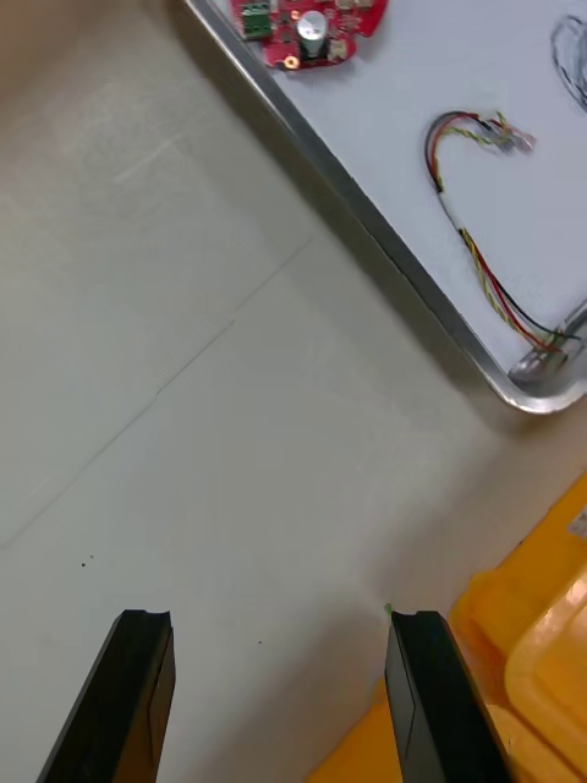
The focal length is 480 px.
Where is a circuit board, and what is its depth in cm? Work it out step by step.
Pixel: (284, 33)
Edges: (241, 35), (372, 35)
Apparent size = 372 - 241 = 131 px
Real size ≈ 7.3 cm
Distance = focal length * real size / apparent size = 480 * 7.3 / 131 = 26.7 cm
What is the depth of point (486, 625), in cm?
26.9
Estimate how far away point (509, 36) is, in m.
0.294
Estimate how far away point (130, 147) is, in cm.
26.1
